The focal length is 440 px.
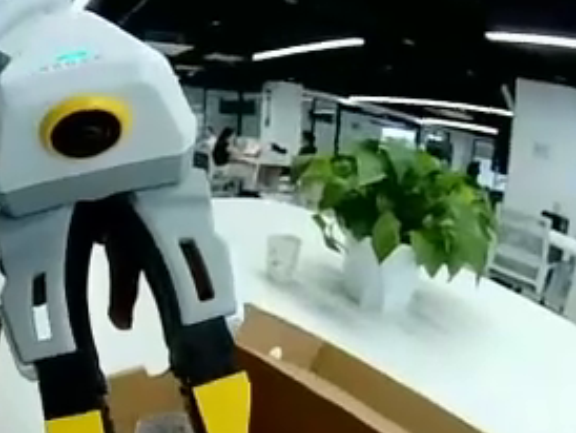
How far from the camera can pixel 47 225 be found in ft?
0.51

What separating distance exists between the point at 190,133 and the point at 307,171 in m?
0.62

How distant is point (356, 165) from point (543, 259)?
2843 mm

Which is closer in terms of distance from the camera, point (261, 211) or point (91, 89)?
point (91, 89)

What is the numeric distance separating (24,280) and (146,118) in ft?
0.25

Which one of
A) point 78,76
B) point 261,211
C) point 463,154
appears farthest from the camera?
point 463,154

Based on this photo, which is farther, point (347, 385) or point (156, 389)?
point (347, 385)

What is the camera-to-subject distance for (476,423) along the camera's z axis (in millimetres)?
462

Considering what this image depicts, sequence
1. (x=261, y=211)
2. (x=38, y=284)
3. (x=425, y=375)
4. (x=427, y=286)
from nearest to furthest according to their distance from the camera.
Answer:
(x=38, y=284)
(x=425, y=375)
(x=427, y=286)
(x=261, y=211)

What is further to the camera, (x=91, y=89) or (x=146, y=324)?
(x=146, y=324)

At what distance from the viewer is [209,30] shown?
17.782 ft

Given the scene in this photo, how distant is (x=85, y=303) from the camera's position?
0.16m

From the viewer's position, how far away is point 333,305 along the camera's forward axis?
30.25 inches

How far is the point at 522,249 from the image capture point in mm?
3061

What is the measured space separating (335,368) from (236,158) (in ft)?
18.39

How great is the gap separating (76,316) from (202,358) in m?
0.05

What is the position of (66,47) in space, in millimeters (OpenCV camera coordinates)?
(-62, -57, 120)

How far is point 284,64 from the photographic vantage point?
6571mm

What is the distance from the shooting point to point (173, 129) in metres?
0.15

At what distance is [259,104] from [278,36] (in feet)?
4.33

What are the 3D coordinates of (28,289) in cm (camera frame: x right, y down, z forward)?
(-9.5, 2.3, 14.3)

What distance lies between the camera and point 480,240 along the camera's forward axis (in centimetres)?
70.8

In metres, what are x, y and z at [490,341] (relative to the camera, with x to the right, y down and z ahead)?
(0.376, 0.193, 0.729)
